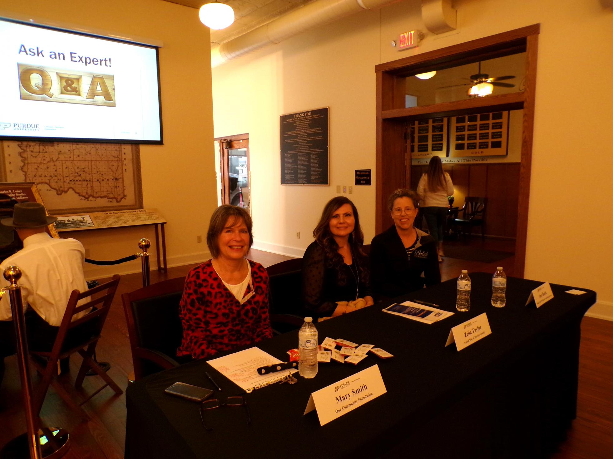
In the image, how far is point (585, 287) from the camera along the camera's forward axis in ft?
12.6

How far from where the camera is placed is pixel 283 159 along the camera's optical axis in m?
7.13

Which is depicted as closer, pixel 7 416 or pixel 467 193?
pixel 7 416

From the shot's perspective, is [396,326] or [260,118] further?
[260,118]

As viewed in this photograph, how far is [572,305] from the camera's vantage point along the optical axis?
2.02m

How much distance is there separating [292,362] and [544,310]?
130 centimetres

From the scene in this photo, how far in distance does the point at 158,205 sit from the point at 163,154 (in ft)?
2.37

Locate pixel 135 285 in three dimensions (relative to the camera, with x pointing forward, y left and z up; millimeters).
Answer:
(5090, 2099, -693)

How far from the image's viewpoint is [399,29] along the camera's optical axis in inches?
203

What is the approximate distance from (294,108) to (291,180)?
46.7 inches

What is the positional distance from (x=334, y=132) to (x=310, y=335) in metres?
5.22

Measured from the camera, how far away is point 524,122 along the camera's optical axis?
416cm

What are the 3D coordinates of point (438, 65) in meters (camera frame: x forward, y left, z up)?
(4.98, -1.59, 1.97)

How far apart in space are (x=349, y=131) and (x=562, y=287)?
4.12 m

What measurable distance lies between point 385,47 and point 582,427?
467 cm

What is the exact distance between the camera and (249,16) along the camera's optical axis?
650 cm

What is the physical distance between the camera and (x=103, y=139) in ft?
17.2

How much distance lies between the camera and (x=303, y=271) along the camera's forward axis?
7.77ft

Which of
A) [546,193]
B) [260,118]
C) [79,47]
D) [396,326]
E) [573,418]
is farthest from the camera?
[260,118]

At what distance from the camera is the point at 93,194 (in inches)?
210

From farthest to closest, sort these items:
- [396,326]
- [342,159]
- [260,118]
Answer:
[260,118] > [342,159] > [396,326]

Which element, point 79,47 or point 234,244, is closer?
point 234,244

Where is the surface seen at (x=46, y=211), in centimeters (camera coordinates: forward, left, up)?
(488, 305, 21)
